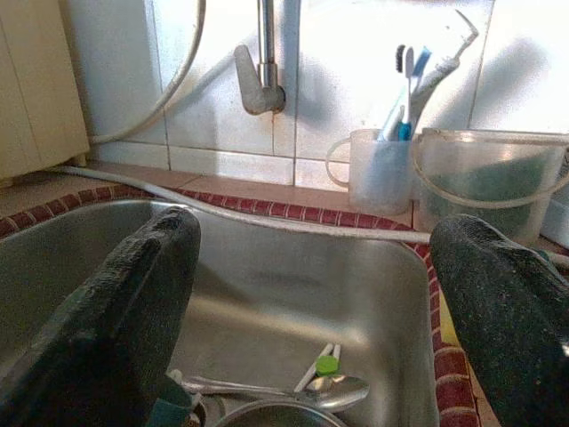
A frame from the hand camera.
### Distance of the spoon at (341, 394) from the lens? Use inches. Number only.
13.4

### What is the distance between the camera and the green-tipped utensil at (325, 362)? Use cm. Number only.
37.8

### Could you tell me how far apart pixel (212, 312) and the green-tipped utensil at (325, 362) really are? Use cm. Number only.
15.4

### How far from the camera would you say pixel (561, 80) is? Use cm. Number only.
33.4

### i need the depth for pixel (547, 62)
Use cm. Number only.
33.3

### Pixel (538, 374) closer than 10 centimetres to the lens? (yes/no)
yes

